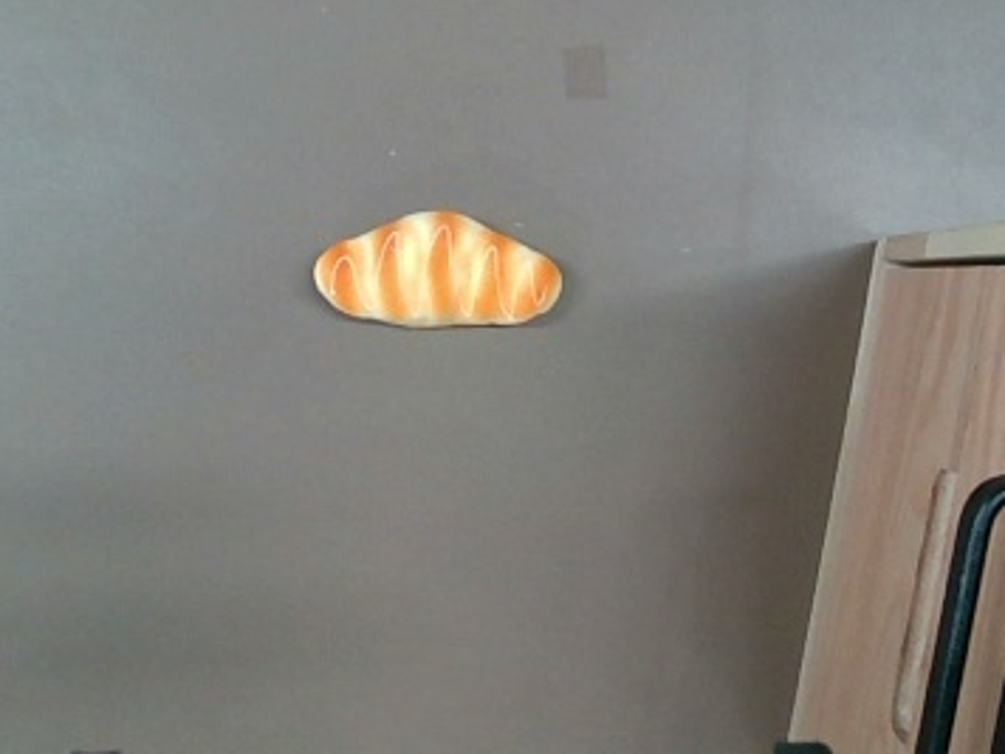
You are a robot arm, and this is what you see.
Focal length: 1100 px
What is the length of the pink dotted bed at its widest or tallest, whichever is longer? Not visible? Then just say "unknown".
unknown
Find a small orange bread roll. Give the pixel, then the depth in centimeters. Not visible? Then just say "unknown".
(438, 275), 59.3 centimetres
